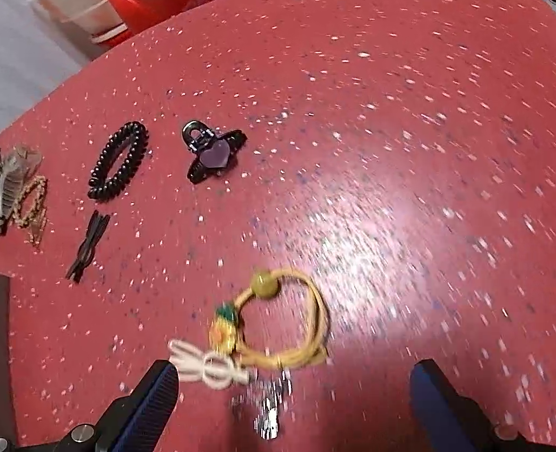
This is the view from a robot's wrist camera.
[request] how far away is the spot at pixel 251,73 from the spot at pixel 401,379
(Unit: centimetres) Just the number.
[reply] 21.6
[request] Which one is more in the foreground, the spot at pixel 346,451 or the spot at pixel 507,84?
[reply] spot at pixel 346,451
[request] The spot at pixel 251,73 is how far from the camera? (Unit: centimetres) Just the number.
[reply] 22.5
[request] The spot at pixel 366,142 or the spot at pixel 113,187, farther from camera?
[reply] spot at pixel 113,187
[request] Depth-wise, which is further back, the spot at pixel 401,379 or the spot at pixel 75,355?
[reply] spot at pixel 75,355
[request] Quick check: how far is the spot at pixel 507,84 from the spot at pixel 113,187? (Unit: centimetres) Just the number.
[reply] 27.7
